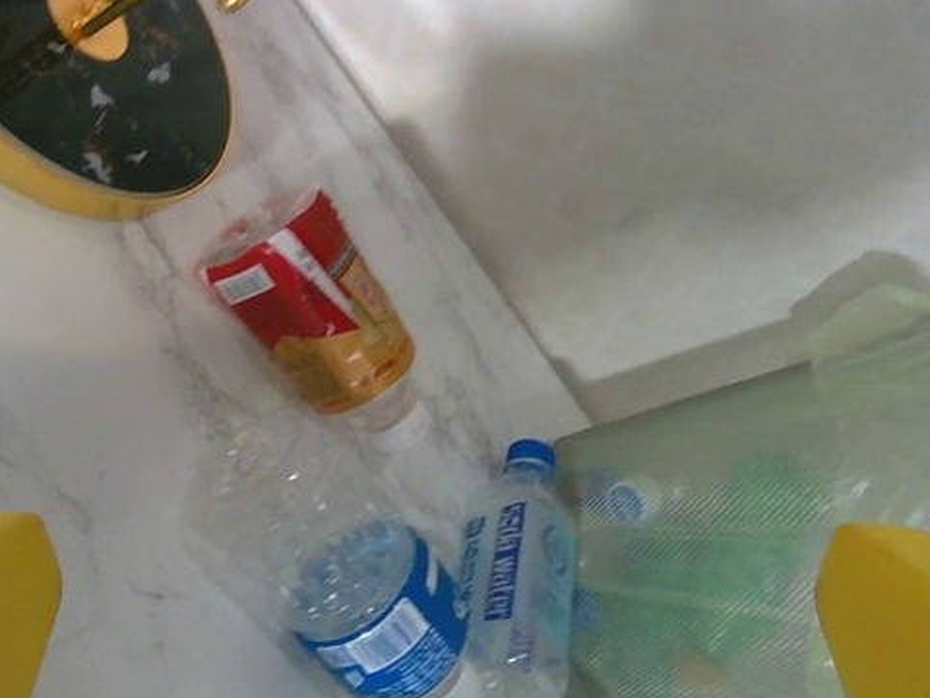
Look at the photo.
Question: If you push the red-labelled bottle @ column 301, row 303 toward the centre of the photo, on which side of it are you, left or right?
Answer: left

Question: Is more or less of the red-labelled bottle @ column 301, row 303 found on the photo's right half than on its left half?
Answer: less

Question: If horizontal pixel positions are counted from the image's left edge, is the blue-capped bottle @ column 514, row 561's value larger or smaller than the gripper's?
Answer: larger

